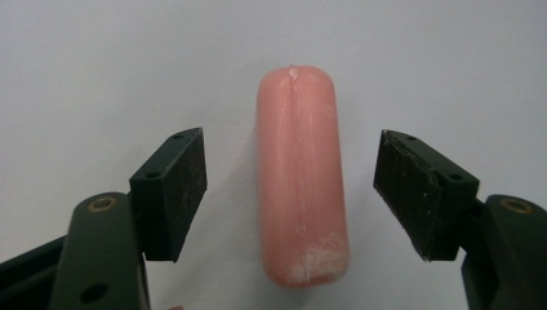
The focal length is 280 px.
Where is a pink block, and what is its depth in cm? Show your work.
Pixel: (302, 209)
Edge pixels: (289, 68), (308, 285)
Apparent size = sqrt((308 - 289)^2 + (285 - 68)^2) = 218 px
Physical size ≈ 7.4 cm
Depth = focal length * physical size / apparent size = 280 * 7.4 / 218 = 9.5 cm
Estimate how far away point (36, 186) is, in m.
0.137
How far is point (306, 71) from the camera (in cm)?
10.1
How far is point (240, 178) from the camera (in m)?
0.145
